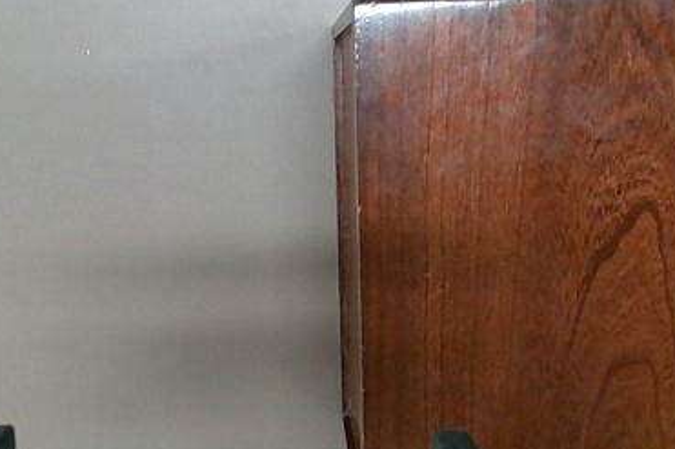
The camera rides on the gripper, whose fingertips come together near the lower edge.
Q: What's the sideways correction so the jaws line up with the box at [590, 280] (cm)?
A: 18.6 cm right
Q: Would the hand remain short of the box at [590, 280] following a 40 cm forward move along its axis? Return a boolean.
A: False
